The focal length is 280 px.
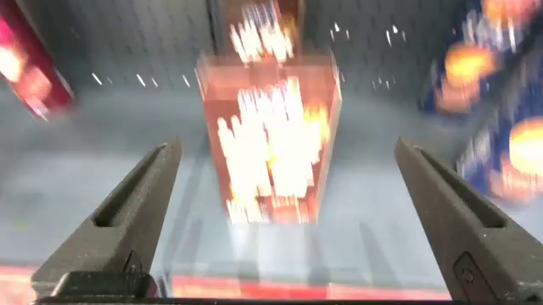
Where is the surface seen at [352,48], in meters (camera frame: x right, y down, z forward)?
(0.113, -0.144, 0.383)

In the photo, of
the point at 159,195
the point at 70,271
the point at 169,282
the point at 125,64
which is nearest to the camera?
the point at 70,271

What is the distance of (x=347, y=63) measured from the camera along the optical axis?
0.399 metres

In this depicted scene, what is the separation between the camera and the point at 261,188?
0.240 metres

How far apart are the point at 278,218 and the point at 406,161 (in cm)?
17.4

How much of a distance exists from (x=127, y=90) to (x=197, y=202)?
246mm

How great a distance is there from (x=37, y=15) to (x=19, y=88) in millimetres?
104

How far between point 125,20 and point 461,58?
0.436 metres

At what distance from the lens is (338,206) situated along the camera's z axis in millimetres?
278

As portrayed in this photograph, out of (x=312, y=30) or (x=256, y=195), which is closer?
(x=256, y=195)

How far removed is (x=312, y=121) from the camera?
19.4cm

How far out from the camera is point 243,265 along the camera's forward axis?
0.783ft

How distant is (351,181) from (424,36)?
8.52 inches

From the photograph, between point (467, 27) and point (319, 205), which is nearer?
point (319, 205)

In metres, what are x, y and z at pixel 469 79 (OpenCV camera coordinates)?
(0.238, -0.087, 0.329)

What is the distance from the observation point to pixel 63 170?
317 mm

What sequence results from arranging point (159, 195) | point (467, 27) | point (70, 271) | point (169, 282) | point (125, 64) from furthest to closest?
point (125, 64) → point (467, 27) → point (169, 282) → point (159, 195) → point (70, 271)

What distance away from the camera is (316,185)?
23.8 cm

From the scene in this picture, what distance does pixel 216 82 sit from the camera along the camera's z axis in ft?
0.587

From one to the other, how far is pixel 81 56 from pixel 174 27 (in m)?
0.164

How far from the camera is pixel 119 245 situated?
71 mm

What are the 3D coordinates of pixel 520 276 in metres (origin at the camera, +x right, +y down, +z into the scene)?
(0.057, 0.029, 0.063)

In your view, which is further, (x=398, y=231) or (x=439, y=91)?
(x=439, y=91)
